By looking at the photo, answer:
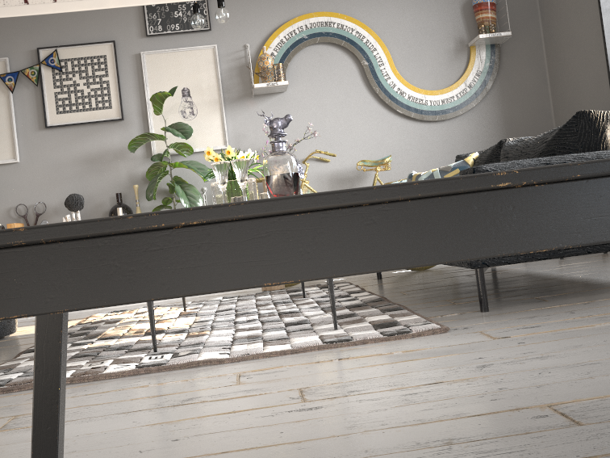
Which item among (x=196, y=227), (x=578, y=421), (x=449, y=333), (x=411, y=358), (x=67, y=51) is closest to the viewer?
(x=196, y=227)

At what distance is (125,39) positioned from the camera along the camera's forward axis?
5.38m

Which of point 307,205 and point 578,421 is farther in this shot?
point 578,421

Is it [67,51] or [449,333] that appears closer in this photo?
[449,333]

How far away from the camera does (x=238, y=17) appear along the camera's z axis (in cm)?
546

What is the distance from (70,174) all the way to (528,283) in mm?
3414

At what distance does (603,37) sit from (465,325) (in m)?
3.00

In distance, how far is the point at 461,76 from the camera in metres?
5.59

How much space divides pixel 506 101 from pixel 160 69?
272 cm

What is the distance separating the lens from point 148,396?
80.6 inches

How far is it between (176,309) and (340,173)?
1.82 m

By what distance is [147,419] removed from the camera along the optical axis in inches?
70.0

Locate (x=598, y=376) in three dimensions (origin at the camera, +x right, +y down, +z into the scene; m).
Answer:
(0.67, 0.34, 1.66)

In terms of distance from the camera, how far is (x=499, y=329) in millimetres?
2449

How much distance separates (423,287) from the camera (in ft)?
13.6

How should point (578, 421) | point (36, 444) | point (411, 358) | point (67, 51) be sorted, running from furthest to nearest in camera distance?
point (67, 51), point (411, 358), point (578, 421), point (36, 444)

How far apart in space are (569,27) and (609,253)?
5.54 ft

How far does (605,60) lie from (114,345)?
12.2 feet

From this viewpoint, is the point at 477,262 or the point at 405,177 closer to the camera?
the point at 477,262

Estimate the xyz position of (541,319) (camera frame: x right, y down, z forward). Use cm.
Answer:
(83, 32, 253)

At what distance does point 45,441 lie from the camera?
1.09 metres

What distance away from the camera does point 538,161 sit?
9.46ft

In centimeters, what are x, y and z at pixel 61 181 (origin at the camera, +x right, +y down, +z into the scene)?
(-182, -36, 533)
